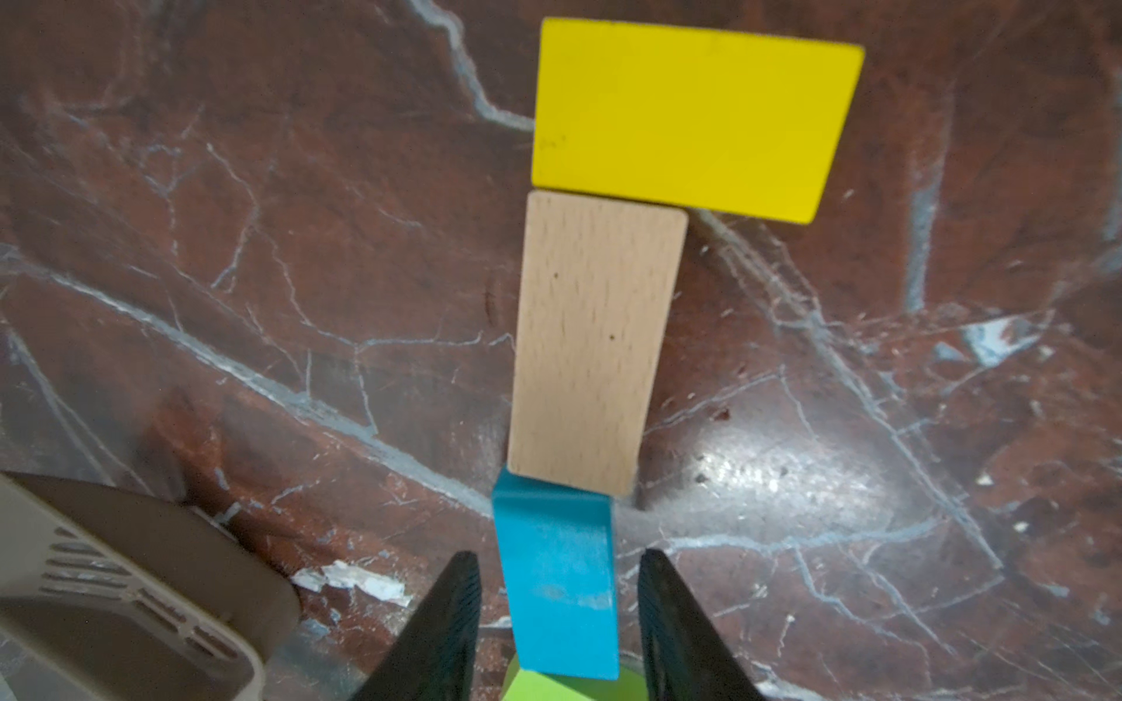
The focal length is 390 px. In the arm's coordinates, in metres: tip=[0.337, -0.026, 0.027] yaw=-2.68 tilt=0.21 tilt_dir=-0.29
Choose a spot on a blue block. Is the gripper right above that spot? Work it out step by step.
Blue block: at (556, 577)
Going straight down, the gripper lands at: (561, 562)
Offset right in the picture ≈ -0.002 m
Offset up in the picture ≈ -0.006 m
Picture right, in the arm's axes = (cos(yaw), sin(yaw)) = (cos(-2.68), sin(-2.68)) = (-0.895, -0.445)
Picture up, in the arm's axes = (-sin(yaw), cos(yaw)) = (0.445, -0.895)
Move = offset right * picture right + offset up * picture up = -0.002 * (-0.895, -0.445) + (-0.006) * (0.445, -0.895) = (-0.001, 0.006) m
Target = tip + move = (0.337, -0.026) + (-0.001, 0.006) = (0.336, -0.020) m
Distance to move = sqrt((-0.001)^2 + 0.006^2) = 0.006 m
Lined up (within 0.02 m)? 0.006 < 0.02, so yes
